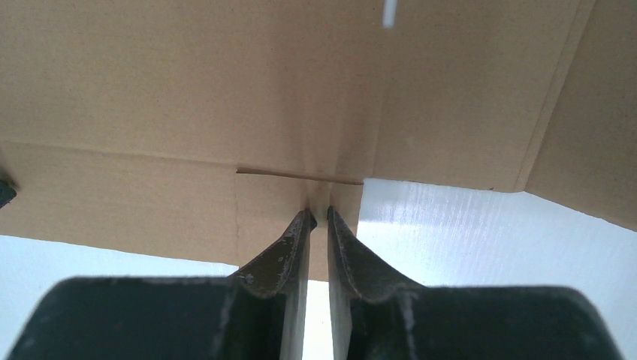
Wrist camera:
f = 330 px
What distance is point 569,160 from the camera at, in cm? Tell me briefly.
Point 569,160 sits 12.3 centimeters from the camera.
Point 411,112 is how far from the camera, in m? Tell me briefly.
The depth of point 411,112 is 0.125 meters.
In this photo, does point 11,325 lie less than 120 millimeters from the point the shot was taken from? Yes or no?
No.
